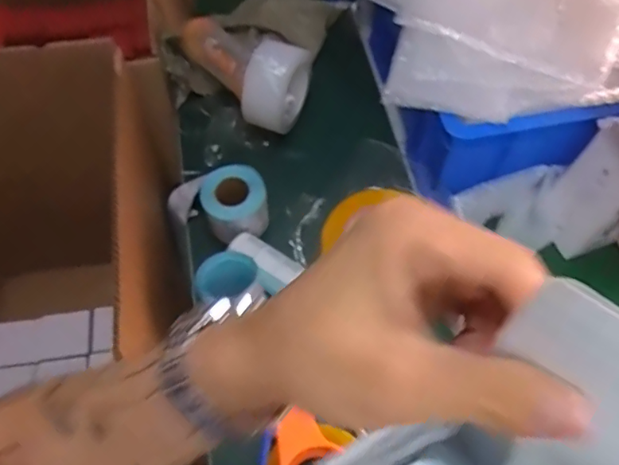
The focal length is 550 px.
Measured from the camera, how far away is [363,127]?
776 mm

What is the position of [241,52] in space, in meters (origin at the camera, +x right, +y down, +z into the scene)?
(-0.092, -0.242, 0.739)

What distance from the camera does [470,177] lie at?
623 millimetres

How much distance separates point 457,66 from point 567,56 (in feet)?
0.373

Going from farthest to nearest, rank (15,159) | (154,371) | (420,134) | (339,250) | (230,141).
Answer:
1. (15,159)
2. (230,141)
3. (420,134)
4. (154,371)
5. (339,250)

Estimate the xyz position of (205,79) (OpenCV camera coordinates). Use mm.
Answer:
(-150, -222, 791)

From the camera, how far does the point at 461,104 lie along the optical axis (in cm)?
56.7

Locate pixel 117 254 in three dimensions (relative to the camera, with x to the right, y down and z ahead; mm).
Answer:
(-167, 19, 477)

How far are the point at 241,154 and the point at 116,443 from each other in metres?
0.533

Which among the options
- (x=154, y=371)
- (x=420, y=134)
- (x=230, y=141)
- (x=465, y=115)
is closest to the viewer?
(x=154, y=371)

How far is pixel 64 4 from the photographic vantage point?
3.998 ft

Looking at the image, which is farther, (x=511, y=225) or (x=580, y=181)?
(x=511, y=225)

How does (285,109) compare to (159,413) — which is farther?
(285,109)

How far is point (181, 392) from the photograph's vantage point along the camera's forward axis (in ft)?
0.722

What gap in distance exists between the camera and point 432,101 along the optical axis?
55.6cm

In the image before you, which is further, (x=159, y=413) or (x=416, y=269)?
(x=159, y=413)

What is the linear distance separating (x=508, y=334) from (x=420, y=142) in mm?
527

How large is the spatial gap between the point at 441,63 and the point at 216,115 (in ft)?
1.113

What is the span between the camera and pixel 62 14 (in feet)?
3.986

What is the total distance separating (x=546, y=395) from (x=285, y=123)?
0.590m

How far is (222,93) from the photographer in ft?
2.521

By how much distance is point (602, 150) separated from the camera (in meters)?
0.559

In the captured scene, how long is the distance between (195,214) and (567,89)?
0.440 m
